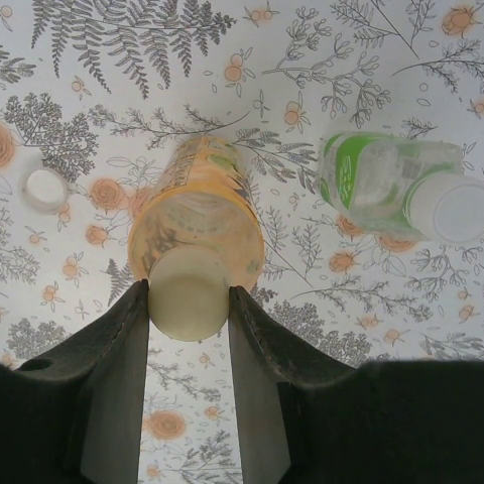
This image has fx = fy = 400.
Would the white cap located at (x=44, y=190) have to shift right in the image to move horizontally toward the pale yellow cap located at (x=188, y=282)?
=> yes
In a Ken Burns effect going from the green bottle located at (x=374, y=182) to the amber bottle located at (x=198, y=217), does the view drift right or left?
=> left
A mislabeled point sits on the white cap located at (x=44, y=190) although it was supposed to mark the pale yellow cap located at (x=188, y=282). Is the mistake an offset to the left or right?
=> left
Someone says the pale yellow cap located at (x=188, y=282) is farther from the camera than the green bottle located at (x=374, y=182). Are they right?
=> no
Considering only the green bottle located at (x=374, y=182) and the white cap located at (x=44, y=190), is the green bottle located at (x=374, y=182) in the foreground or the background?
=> the foreground
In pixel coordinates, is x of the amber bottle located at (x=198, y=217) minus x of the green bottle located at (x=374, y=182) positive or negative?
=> negative
